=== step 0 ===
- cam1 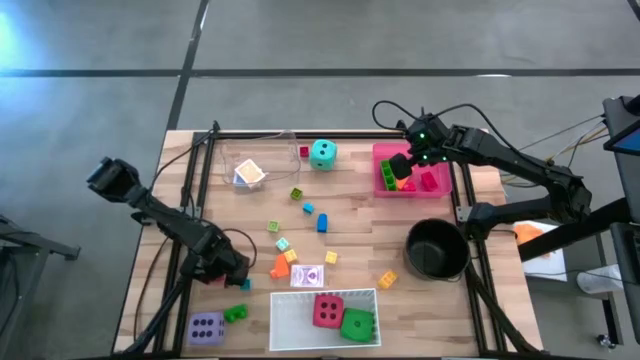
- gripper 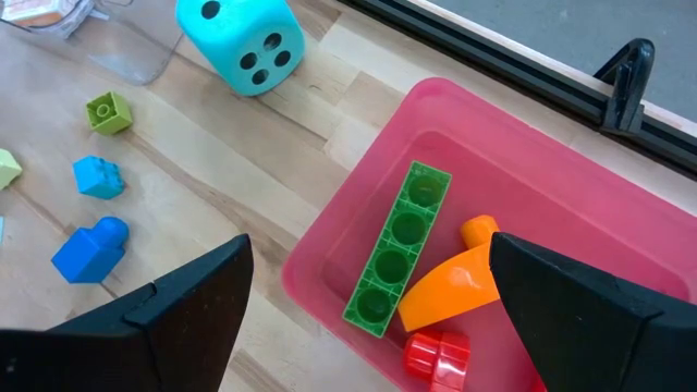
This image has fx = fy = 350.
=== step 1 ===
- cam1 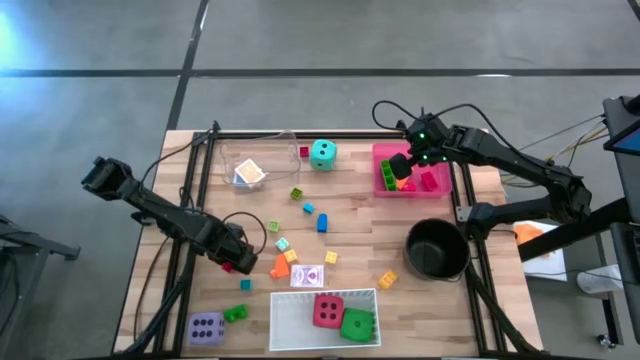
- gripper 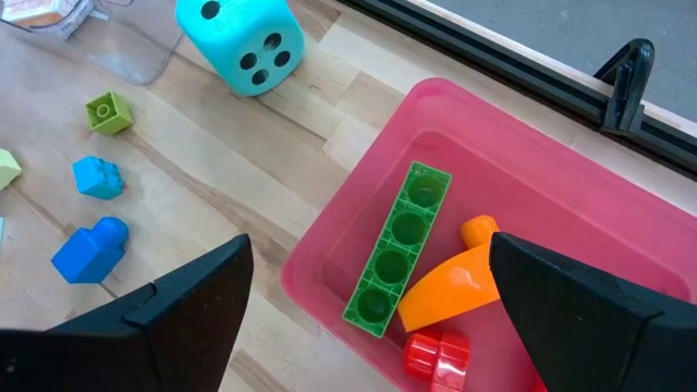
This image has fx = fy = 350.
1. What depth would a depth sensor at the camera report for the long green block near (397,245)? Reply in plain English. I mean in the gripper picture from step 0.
It's roughly 0.257 metres from the lens.
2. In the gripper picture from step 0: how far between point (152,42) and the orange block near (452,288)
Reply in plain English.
I'd say 0.393 metres.
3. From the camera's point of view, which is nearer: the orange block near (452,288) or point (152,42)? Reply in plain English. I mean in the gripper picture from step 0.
The orange block near (452,288) is closer to the camera.
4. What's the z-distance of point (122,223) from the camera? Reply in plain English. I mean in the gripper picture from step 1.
Roughly 0.325 metres from the viewpoint.
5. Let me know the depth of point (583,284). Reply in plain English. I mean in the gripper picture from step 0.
It's roughly 0.071 metres from the lens.
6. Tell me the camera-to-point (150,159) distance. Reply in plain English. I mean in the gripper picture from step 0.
0.351 metres, roughly.
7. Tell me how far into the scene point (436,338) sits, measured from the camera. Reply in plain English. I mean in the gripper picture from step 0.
0.232 metres, roughly.
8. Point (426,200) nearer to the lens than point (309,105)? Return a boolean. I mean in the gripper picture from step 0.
true
